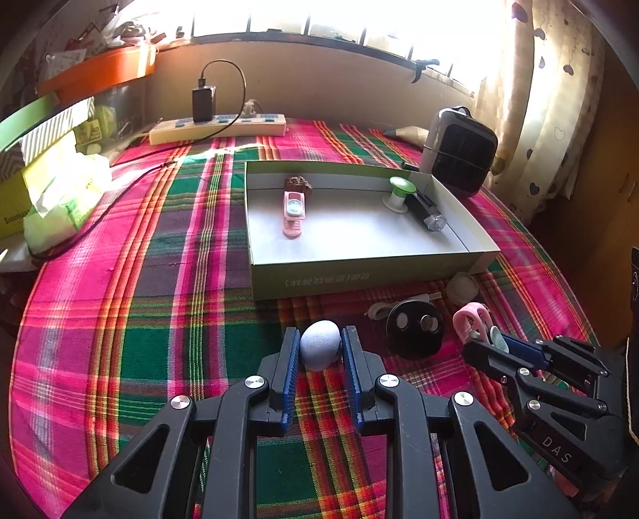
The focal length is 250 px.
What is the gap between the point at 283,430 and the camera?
2.61 inches

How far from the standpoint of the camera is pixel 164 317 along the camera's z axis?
14.2cm

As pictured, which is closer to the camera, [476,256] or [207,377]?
[207,377]

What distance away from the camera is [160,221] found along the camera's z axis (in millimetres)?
200

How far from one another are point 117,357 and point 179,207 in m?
0.159

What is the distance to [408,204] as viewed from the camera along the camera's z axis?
10.80 inches

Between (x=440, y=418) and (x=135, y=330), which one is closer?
(x=440, y=418)

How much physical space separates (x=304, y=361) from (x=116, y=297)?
15.2 centimetres

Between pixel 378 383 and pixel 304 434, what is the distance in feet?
0.226

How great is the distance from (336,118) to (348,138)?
0.176 meters

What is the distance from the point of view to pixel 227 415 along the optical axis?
0.061m

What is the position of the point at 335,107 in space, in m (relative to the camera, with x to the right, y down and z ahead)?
(0.041, -0.417, 0.526)

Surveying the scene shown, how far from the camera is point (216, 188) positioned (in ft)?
0.798

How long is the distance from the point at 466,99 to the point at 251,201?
0.745 m

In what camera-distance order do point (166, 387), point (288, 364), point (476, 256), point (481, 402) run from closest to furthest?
1. point (288, 364)
2. point (166, 387)
3. point (481, 402)
4. point (476, 256)

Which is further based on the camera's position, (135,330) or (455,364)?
(455,364)

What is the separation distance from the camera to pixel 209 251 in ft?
0.608

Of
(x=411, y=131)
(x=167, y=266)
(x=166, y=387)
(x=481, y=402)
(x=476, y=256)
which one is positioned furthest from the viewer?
(x=411, y=131)

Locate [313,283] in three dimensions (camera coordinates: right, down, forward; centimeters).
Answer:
(-0.4, 0.8, 16.4)

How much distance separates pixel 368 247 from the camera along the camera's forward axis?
0.719 feet

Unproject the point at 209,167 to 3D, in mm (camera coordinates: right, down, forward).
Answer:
(-143, -135, 277)

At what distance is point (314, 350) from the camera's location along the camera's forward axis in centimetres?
10.9

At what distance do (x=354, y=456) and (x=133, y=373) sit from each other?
141 millimetres
